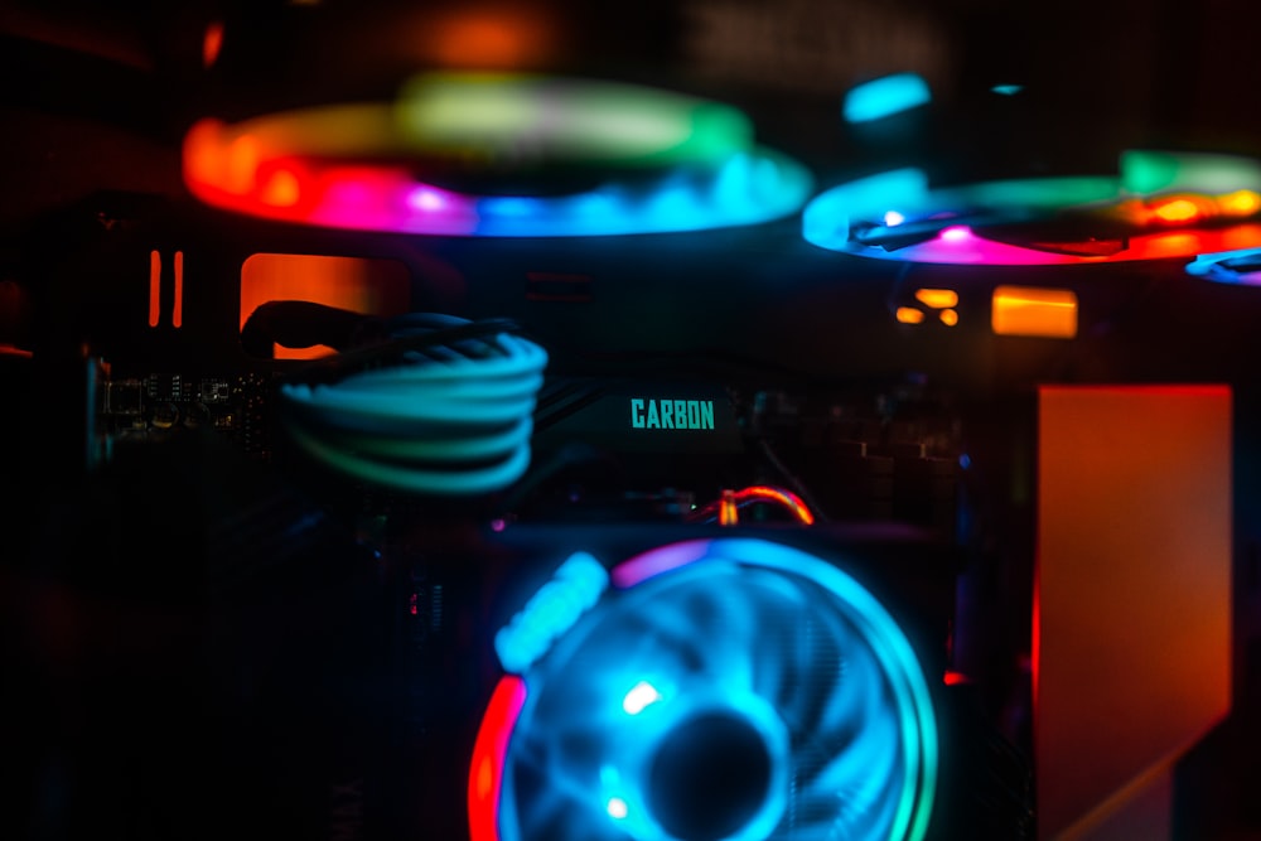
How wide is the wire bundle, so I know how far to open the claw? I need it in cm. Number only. 4.7
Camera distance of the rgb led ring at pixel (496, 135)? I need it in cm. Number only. 24.7
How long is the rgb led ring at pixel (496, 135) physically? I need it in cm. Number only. 12.2
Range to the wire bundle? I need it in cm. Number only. 24.6
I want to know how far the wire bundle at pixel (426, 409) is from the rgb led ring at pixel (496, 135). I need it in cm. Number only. 5.2
